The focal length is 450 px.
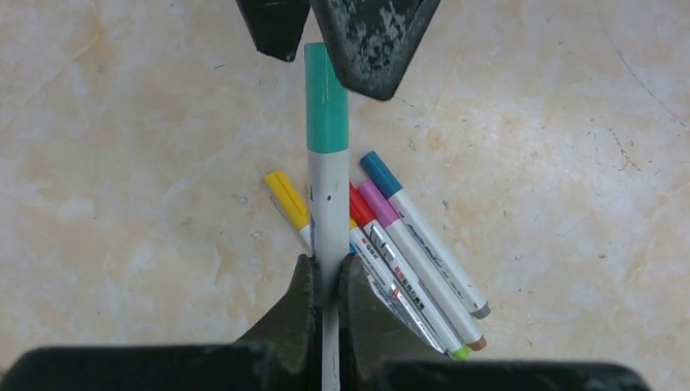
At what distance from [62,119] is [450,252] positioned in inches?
10.76

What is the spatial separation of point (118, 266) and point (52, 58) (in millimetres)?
153

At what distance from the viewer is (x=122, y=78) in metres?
0.301

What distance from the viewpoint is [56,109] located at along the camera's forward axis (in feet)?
0.983

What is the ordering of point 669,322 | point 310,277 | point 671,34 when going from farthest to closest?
point 671,34 > point 669,322 > point 310,277

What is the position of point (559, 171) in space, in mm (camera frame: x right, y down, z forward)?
(135, -15, 284)

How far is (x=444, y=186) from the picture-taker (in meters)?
0.286

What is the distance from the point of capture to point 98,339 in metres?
0.280

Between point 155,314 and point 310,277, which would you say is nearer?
point 310,277

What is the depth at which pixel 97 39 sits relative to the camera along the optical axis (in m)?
0.305

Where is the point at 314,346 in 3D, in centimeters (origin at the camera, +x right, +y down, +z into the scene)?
(-0.5, 2.6, 7.7)

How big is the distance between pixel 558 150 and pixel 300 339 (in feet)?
0.843

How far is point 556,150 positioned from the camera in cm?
28.6

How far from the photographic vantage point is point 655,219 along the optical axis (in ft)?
0.915

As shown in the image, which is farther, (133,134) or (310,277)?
(133,134)

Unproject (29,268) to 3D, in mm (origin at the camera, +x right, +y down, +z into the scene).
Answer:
(-210, 49, 287)

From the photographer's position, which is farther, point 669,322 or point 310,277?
point 669,322

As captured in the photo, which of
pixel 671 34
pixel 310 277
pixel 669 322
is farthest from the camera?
pixel 671 34

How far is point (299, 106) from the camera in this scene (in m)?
0.295

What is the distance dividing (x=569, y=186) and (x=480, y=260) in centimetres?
7.4

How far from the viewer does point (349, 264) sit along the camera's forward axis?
132 millimetres

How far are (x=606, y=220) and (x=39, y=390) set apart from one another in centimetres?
31.0

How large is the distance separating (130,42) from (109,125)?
59 mm
